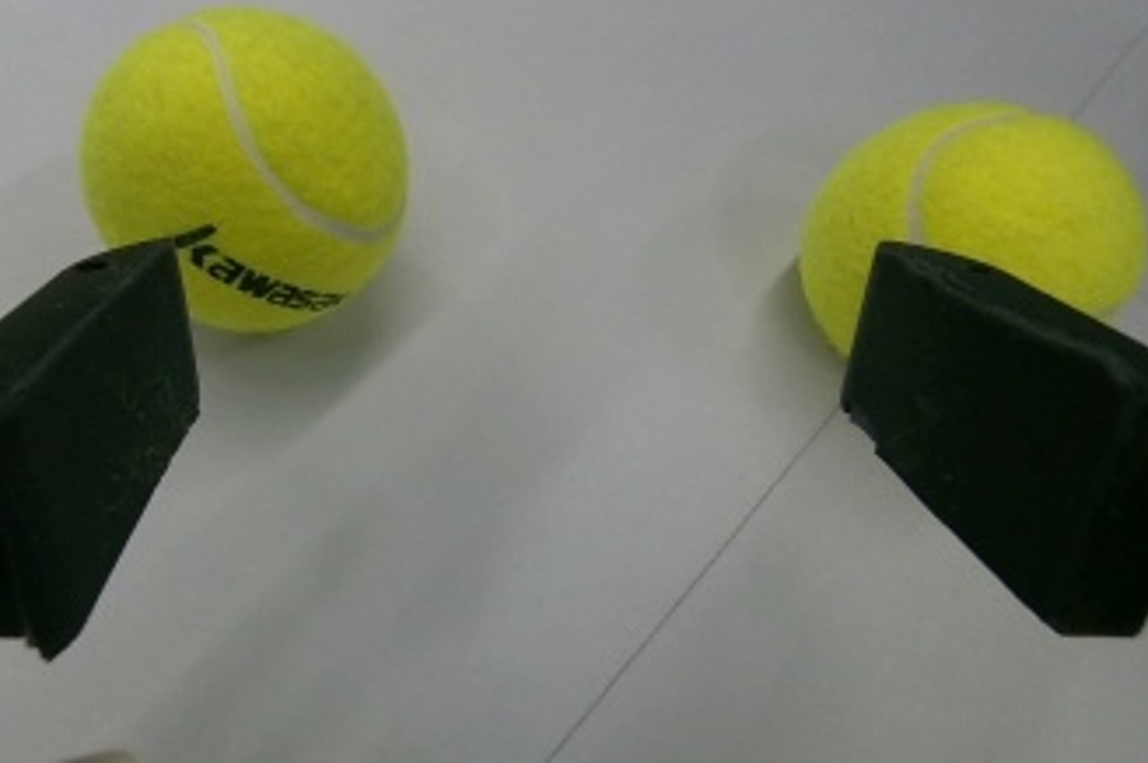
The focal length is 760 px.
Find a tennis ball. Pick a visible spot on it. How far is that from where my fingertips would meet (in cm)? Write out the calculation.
Where the fingertips would meet: at (505, 310), depth: about 10.8 cm
Tennis ball: at (243, 141), depth: about 13.2 cm
Ahead = object depth - fingertip depth = 13.2 - 10.8 = 2.4 cm
Right of the fingertips: about -4.5 cm
Down from the fingertips: about -3.0 cm
Straight-line distance = sqrt(ahead^2 + right^2 + down^2) = sqrt(2.4^2 + (-4.5)^2 + (-3.0)^2) = 5.9 cm
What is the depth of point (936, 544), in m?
0.177
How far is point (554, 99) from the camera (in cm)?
22.8
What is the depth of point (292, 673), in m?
0.148
